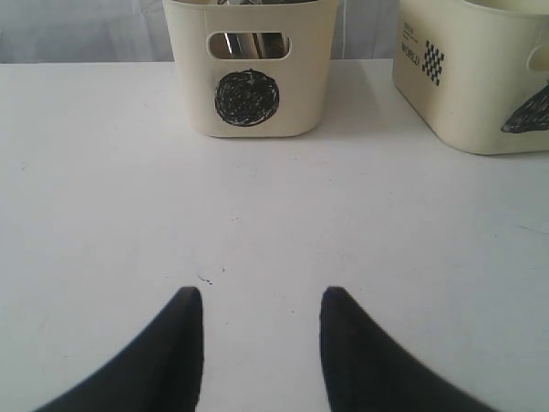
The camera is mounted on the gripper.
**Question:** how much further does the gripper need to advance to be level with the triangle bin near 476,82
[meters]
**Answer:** 0.326 meters

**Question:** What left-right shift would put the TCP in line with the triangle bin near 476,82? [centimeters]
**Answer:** 20.1 centimeters right

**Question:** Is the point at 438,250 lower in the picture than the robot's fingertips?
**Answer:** no

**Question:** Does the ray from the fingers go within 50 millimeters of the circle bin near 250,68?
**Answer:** yes

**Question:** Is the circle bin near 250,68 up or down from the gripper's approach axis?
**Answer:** up

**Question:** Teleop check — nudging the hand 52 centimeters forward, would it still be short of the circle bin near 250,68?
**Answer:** no

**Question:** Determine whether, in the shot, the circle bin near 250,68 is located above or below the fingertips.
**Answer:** above

